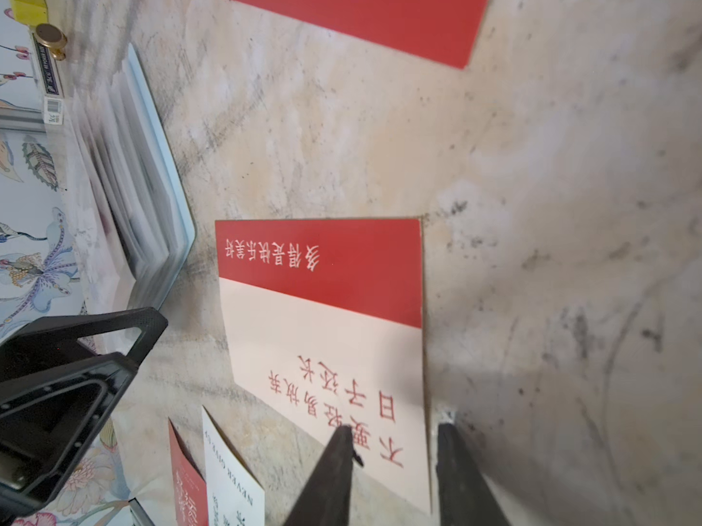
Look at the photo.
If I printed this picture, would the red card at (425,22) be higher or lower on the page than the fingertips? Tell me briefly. The red card at (425,22) is higher in the picture.
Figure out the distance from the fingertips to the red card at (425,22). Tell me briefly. Approximately 4.3 inches.
